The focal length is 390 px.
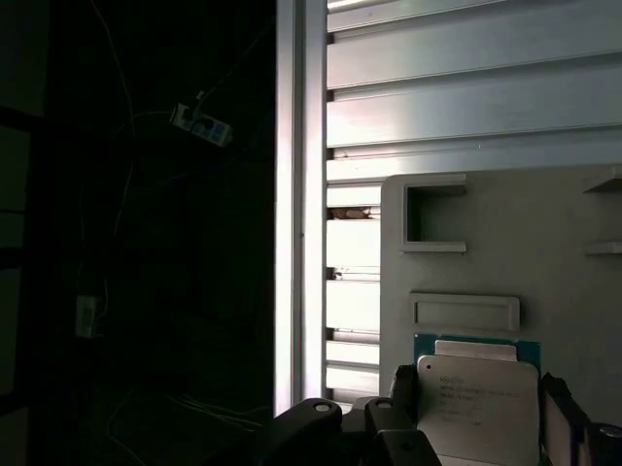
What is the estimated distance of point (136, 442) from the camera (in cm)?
130.8

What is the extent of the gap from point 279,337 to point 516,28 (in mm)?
228

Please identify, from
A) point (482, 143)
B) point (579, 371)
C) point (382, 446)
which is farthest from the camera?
point (482, 143)

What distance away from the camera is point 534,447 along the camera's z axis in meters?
0.136

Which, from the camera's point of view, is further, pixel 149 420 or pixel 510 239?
pixel 149 420

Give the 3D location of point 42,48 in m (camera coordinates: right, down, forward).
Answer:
(-1.002, -0.723, 1.431)

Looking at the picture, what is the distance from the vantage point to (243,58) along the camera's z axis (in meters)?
1.216

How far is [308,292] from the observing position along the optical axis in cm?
24.5

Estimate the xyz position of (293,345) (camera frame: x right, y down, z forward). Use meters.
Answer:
(-0.010, 0.065, 0.240)

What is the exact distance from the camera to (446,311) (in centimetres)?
21.1

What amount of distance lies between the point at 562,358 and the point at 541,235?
0.064 meters

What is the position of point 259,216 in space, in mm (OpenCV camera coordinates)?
(-150, -74, 1175)

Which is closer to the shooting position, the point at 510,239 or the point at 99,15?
the point at 510,239

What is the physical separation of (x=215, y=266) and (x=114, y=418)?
0.680 m

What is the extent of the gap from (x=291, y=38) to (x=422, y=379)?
22.1 centimetres

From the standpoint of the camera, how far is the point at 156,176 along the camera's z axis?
1305mm

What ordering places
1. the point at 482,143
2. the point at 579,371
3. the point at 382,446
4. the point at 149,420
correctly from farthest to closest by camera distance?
the point at 149,420 → the point at 482,143 → the point at 579,371 → the point at 382,446

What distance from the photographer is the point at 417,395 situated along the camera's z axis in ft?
0.509

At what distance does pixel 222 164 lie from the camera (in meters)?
1.225

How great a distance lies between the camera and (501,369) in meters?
0.148

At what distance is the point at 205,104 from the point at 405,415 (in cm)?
129.7

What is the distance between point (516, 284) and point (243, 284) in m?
1.035

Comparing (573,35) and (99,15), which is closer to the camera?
(573,35)
